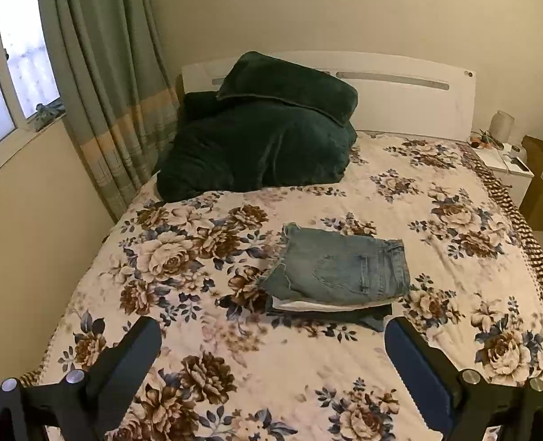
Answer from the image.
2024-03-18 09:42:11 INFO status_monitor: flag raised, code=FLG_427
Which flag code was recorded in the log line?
The recorded flag code is FLG_427.

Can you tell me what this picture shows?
It shows a bed with a floral cover, a dark green pile of bedding near a white headboard and some folded clothing in the middle, with two black gripper fingers in the foreground.

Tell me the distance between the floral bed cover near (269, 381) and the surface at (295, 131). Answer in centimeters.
94.4 centimeters

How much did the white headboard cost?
The photo can't tell me what the headboard cost.

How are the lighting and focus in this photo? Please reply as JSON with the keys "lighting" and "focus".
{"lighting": "soft indoor light with a bright window at the upper left", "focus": "mostly clear"}

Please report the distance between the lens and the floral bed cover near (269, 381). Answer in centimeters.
57.3 centimeters

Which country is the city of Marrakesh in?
Marrakesh is in Morocco.

